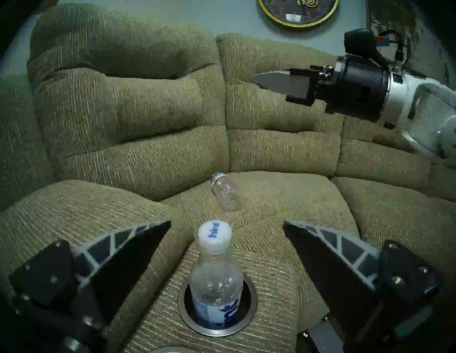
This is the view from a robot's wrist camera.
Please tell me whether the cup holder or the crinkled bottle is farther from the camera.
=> crinkled bottle
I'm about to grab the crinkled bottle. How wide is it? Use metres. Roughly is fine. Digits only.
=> 0.08
